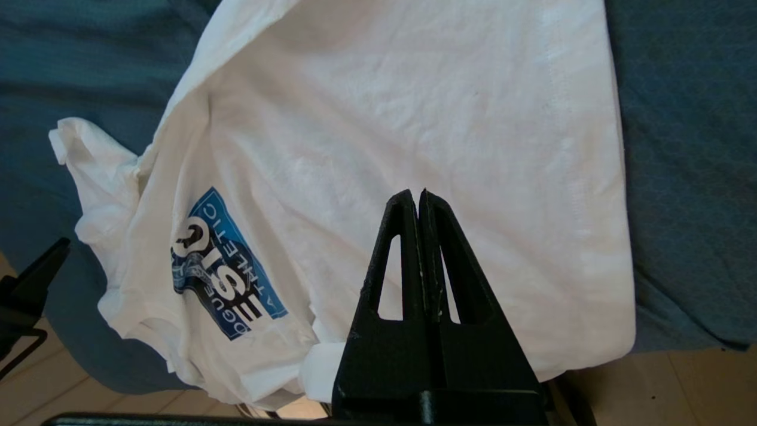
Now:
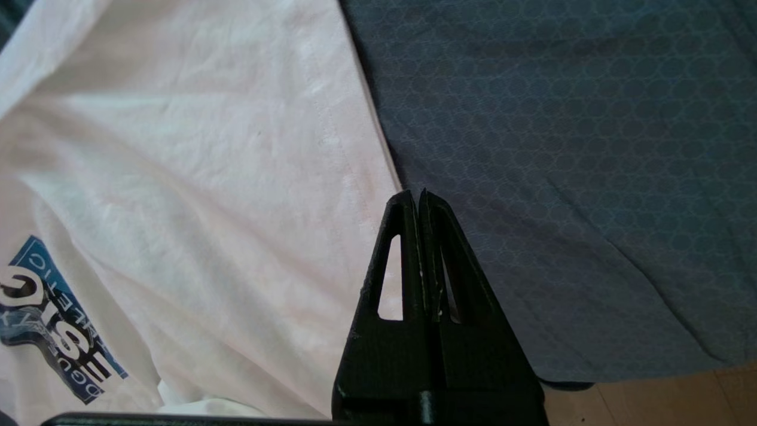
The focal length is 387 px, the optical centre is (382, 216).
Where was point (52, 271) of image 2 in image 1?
[222, 220]
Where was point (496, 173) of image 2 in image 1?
[728, 138]
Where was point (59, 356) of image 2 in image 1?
[214, 296]
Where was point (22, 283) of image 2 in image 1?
[192, 232]
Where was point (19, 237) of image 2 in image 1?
[202, 189]
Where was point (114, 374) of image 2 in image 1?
[265, 314]
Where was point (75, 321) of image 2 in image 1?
[237, 266]
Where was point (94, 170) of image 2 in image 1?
[292, 128]
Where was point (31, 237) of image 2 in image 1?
[211, 189]
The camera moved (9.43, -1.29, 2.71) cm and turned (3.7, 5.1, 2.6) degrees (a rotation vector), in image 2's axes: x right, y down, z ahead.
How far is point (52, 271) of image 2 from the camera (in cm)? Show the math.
Match in image 1: (222, 220)
Lens distortion: small
Corrected for the turn = (222, 220) rotated by (-3.7, -5.1, -2.6) degrees = (180, 254)
Disparity in x = 180 - 52 = 128 px
Pixels from centre = 180 - 382 = -202 px
Depth = (focal length · move right - pixels from centre · move ahead) / disparity = (387 · 9.43 - (-202) · 2.71) / 128 = (3649.41 - (-547.42)) / 128 = 4196.83 / 128 = 32.8 cm
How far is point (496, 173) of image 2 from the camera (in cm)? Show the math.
Match in image 1: (728, 138)
Lens distortion: small
Corrected for the turn = (728, 138) rotated by (-3.7, -5.1, -2.6) degrees = (664, 155)
Disparity in x = 664 - 496 = 168 px
Pixels from centre = 664 - 382 = 282 px
Depth = (focal length · move right - pixels from centre · move ahead) / disparity = (387 · 9.43 - 282 · 2.71) / 168 = (3649.41 - 764.22) / 168 = 2885.19 / 168 = 17.2 cm
